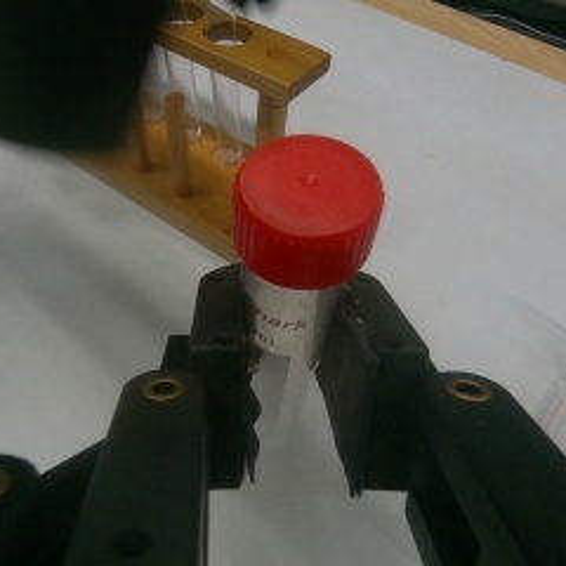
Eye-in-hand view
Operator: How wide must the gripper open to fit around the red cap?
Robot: Close to 1.8 cm.
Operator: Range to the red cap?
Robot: Estimated at 6.2 cm.
